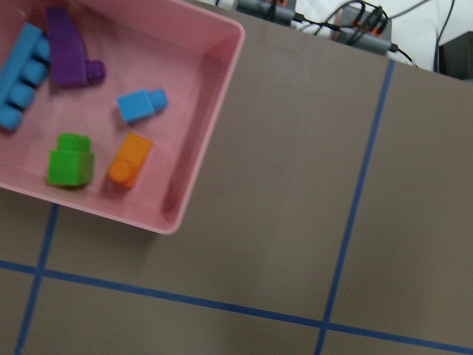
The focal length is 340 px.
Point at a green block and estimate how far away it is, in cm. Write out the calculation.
Pixel: (71, 163)
Opposite edges: (69, 185), (74, 134)
Apparent size = √((74 − 69)² + (185 − 134)²) = 51 px
Physical size ≈ 6.3 cm
Depth = focal length × physical size ÷ apparent size = 340 × 6.3 ÷ 51 = 42.0 cm
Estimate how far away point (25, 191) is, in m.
0.342
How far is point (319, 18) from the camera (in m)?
0.595
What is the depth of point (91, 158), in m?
0.432
